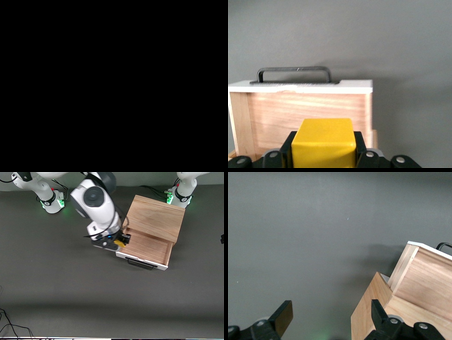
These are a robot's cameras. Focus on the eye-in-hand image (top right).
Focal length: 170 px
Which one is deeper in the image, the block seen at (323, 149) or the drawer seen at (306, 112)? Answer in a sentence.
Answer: Between the drawer seen at (306, 112) and the block seen at (323, 149), the more distant from the lens is the drawer.
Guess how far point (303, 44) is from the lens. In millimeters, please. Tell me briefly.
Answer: From the lens, point (303, 44) is about 456 millimeters away.
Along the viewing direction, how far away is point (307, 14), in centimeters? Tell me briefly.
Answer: The camera is separated from point (307, 14) by 43.5 centimeters.
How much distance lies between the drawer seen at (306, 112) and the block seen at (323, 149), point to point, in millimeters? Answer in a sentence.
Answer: The block seen at (323, 149) lies at a distance from the drawer seen at (306, 112) of about 263 millimeters.
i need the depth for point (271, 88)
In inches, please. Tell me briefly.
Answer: Along the camera's viewing axis, point (271, 88) is 12.5 inches out.
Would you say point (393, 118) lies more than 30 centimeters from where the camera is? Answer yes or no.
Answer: Yes.
